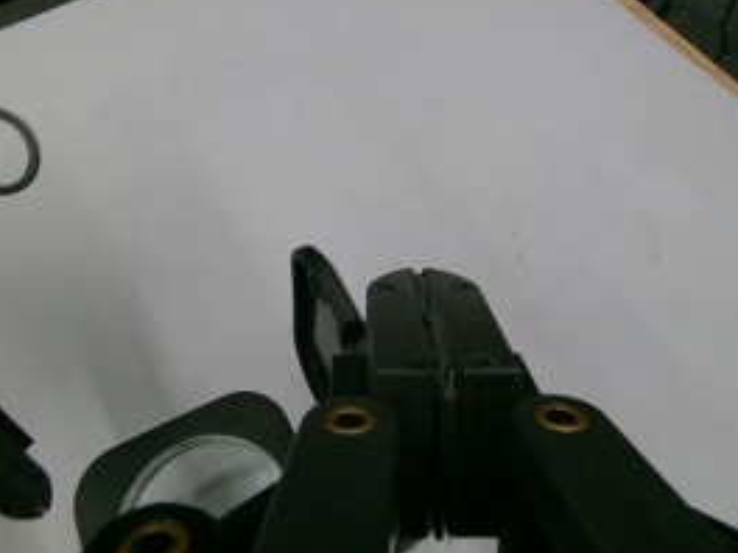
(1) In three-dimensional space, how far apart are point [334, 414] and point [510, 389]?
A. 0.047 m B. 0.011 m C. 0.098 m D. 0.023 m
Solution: D.
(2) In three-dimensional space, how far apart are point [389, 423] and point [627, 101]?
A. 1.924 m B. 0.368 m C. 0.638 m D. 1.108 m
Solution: B.
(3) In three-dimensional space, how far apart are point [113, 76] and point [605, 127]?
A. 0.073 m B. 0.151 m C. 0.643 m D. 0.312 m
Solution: D.
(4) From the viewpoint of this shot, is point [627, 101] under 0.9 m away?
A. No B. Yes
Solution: B.
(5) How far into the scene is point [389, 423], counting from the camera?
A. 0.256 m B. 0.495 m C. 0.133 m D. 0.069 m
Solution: D.
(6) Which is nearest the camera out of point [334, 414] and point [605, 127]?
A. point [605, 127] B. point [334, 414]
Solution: B.
